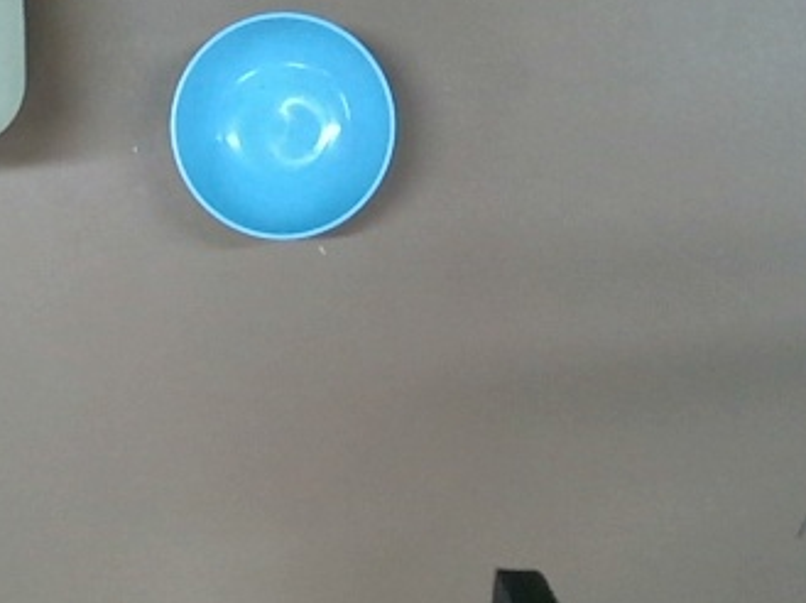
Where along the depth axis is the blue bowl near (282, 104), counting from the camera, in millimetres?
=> 604
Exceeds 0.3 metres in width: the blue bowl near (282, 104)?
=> No
